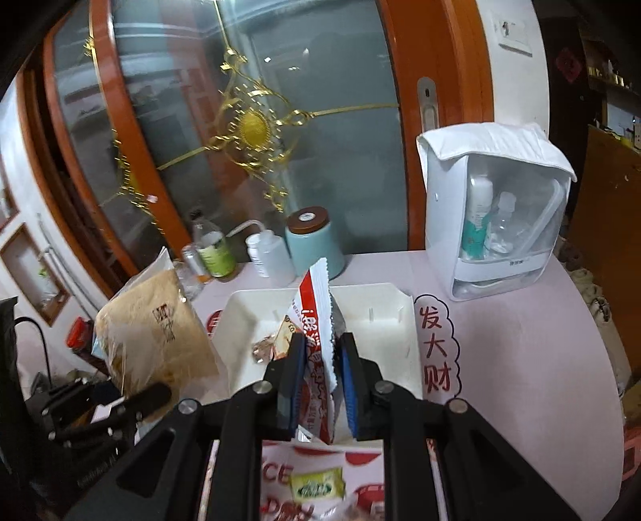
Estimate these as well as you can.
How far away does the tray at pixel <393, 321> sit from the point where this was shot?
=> 16 inches.
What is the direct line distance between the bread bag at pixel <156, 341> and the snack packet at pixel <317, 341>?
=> 5 inches.
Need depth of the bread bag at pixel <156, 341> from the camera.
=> 6 inches.
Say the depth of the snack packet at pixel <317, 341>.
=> 5 inches.
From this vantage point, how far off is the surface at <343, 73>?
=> 13 inches.
